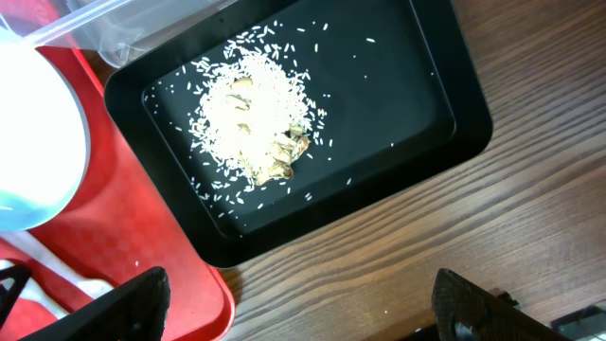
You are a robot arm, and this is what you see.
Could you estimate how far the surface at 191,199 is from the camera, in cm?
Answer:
I'd estimate 28.8 cm.
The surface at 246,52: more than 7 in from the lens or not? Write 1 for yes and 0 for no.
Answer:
1
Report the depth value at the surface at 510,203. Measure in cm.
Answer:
Looks like 29.6 cm.
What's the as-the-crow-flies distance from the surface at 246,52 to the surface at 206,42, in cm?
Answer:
I'd say 3.3 cm.
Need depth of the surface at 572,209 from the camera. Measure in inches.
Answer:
Its depth is about 11.7 in.
